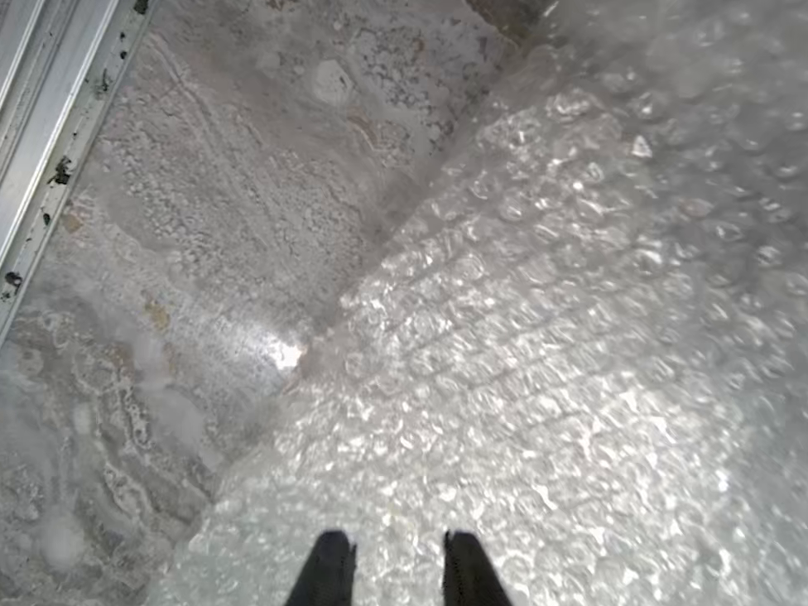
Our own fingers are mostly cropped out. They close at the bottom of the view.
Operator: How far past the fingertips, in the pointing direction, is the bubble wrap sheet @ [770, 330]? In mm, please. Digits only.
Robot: 65
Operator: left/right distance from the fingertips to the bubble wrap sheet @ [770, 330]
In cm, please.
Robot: right: 10.0
